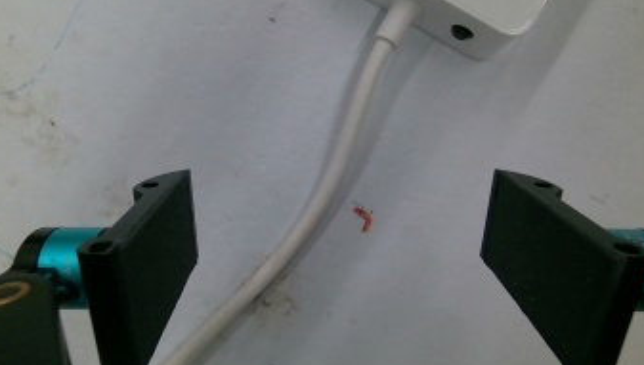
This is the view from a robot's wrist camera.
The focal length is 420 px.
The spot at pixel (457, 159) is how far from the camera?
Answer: 18.0 cm
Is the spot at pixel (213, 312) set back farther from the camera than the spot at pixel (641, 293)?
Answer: Yes
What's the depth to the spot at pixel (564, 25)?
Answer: 18.2 cm
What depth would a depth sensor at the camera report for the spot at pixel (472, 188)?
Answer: 18.1 cm
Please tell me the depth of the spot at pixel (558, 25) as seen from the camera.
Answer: 18.2 cm
